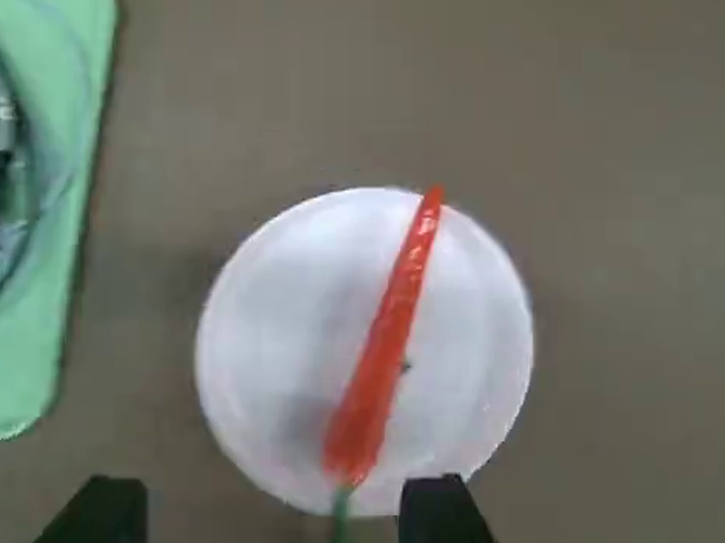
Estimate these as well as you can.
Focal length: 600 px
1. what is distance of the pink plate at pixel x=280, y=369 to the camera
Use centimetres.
The camera is 32.6 centimetres from the pink plate at pixel x=280, y=369.
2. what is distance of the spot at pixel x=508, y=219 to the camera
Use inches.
Close to 13.5 inches.
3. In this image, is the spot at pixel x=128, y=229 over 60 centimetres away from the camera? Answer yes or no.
No
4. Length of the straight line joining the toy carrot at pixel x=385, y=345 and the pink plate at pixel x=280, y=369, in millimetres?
They're about 59 millimetres apart.
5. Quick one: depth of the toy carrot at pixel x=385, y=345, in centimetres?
32.6 centimetres, roughly.
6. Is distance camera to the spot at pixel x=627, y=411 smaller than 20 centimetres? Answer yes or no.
No
